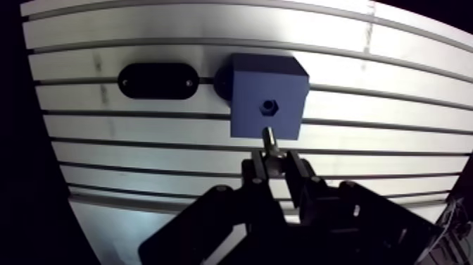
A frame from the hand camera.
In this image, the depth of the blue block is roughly 264 millimeters.
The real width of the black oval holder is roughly 44 millimeters.
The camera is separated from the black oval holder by 317 millimeters.
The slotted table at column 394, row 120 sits 350 millimeters from the camera.
